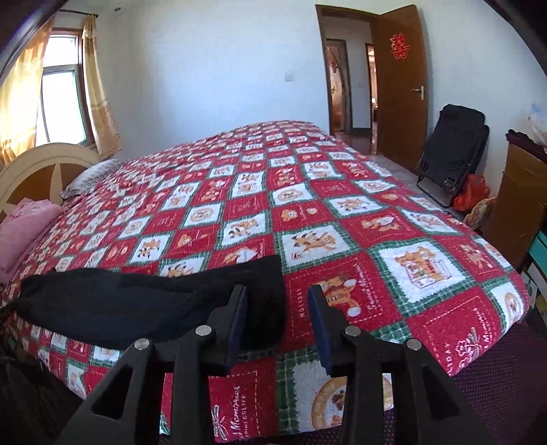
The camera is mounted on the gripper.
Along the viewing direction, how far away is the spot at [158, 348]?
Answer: roughly 6.4 centimetres
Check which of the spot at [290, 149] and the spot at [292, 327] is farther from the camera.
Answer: the spot at [290, 149]
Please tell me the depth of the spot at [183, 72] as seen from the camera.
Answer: roughly 169.6 centimetres
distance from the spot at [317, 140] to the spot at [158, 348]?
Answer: roughly 91.2 centimetres
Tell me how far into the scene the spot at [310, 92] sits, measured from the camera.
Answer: roughly 201.0 centimetres
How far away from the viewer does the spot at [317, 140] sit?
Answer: roughly 82.6 centimetres
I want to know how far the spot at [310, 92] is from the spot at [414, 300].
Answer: roughly 255.5 centimetres
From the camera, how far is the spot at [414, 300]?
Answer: roughly 13.6 centimetres
